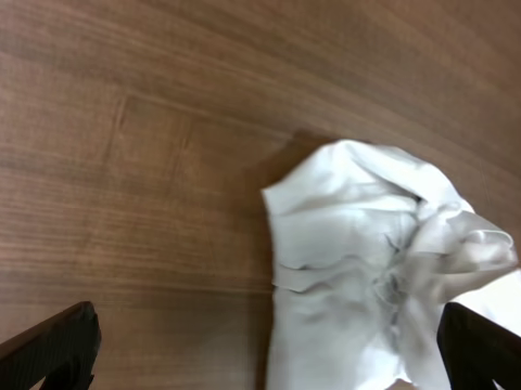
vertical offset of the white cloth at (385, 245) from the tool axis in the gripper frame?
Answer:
Down by 0.062 m.
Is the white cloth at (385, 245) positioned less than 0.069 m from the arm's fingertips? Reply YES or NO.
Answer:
NO.
